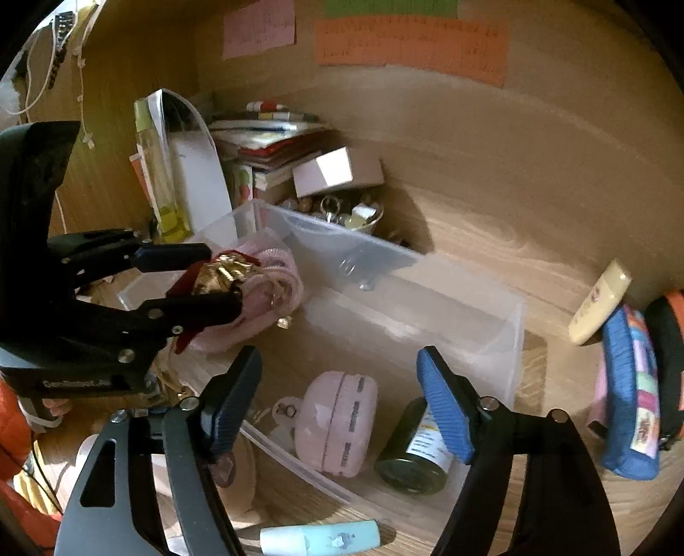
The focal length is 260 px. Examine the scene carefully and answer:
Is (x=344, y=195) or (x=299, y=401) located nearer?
(x=299, y=401)

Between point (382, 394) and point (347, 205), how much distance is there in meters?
0.183

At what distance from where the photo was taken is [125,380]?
0.070 metres

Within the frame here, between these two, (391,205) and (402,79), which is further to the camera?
(391,205)

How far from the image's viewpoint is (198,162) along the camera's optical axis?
9.62 inches

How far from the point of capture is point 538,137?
0.161 m

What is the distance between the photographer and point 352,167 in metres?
0.225

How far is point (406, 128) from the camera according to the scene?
0.767ft

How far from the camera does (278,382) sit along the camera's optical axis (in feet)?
0.631

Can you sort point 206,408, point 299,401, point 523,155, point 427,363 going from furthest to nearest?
point 523,155, point 299,401, point 427,363, point 206,408

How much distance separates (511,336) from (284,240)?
8.37 inches

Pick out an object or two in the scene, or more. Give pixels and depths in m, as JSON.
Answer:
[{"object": "pink knit pouch", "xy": [278, 274], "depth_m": 0.223}, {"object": "wooden desk", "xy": [492, 223], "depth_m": 0.241}]

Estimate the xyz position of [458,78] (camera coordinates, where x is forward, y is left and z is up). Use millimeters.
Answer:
(170, -113, 193)

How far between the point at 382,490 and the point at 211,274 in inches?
6.77

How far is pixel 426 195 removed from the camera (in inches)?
10.56

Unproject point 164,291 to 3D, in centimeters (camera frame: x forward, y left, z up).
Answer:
(17.9, 13.9, -0.6)

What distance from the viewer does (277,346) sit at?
0.706 ft

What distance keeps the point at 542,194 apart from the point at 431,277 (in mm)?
156
